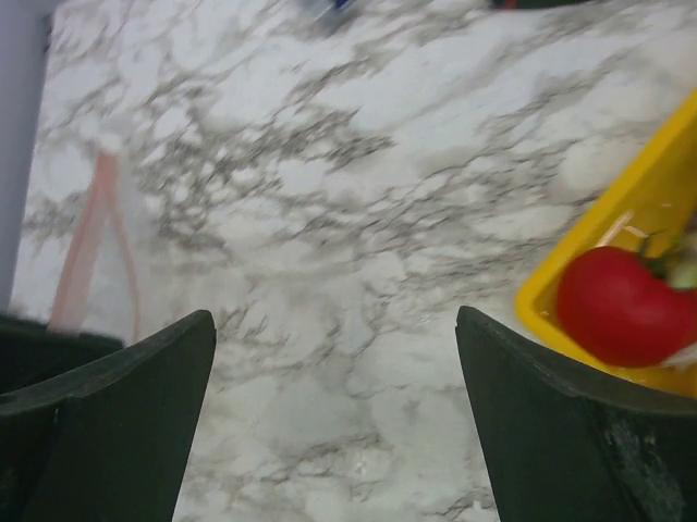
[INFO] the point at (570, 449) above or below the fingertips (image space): below
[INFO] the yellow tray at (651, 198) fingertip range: 270 millimetres
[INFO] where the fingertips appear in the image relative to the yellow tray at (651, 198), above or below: below
